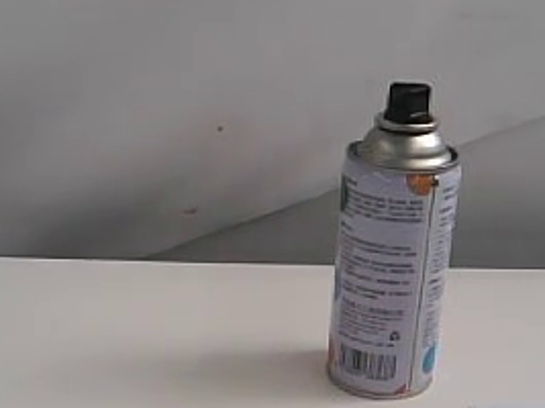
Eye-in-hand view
Along its longest axis, the spray can at pixel <390, 278> measures 6.6in.
The true width of the spray can at pixel <390, 278> is 2.3in.
